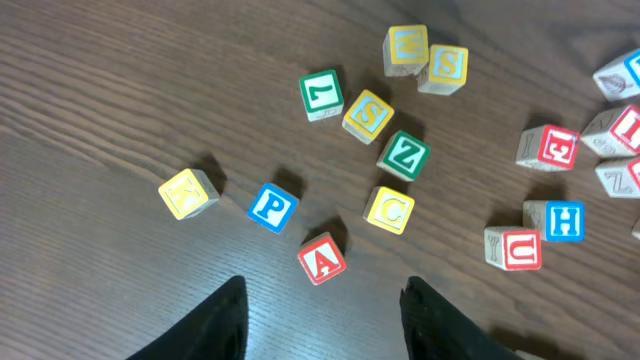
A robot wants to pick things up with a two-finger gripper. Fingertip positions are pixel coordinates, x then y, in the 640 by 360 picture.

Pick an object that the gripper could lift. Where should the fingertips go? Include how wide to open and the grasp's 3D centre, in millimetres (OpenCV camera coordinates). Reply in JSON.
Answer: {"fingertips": [[339, 150], [391, 92]], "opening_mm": 68, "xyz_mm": [37, -50, 278]}

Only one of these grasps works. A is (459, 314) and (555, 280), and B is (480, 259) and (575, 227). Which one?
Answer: B

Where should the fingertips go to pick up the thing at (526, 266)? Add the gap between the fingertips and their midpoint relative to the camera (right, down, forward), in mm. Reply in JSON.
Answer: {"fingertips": [[499, 203], [534, 277]], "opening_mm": 69, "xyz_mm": [166, 51, 276]}

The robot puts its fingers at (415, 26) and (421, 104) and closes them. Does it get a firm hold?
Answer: Yes

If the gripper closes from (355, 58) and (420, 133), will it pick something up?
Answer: No

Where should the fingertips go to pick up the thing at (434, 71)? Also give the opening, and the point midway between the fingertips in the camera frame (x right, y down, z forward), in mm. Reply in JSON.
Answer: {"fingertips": [[405, 96], [433, 33]], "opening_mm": 61, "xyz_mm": [84, -100, 280]}

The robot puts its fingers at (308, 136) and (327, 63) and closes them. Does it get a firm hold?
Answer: Yes

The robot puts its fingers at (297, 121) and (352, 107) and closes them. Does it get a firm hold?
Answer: No

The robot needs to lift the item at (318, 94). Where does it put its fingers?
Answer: [[293, 106], [349, 94]]

